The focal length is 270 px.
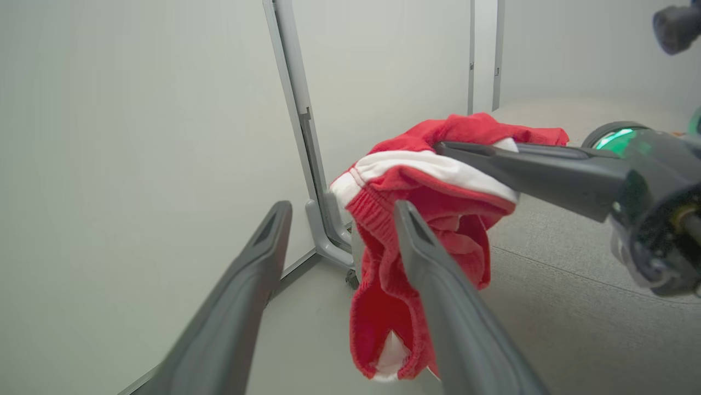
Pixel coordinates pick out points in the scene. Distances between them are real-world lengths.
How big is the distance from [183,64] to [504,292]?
0.68 meters

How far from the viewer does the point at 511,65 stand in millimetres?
1278

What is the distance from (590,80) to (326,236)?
3.930ft

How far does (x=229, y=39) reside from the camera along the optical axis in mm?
564

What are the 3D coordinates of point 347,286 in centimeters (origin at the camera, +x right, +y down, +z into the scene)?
(-1.3, 29.5, 81.3)

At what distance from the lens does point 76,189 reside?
17.14 inches

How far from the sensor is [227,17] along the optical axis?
1.803 ft

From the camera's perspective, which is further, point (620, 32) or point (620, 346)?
point (620, 32)

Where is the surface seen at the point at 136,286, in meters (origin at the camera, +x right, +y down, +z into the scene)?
(-0.437, 0.199, 0.528)

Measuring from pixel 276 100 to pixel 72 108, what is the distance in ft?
1.25

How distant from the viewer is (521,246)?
14.31 inches

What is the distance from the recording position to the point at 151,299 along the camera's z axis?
0.55 meters

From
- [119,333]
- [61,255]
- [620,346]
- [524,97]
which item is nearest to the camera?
[620,346]

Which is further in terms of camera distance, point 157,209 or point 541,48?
point 541,48

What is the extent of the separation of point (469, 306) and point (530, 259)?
14.16 inches

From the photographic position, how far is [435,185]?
4.76 inches

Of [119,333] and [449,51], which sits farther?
[449,51]

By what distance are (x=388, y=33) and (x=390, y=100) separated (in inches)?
8.58

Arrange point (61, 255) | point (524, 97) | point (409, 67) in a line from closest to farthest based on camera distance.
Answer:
point (61, 255)
point (409, 67)
point (524, 97)

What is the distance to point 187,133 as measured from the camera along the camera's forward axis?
54.3cm

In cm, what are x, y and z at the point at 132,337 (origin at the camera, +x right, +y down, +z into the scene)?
(-45.8, 31.0, 53.8)

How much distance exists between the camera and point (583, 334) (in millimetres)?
305

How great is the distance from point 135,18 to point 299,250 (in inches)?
25.87
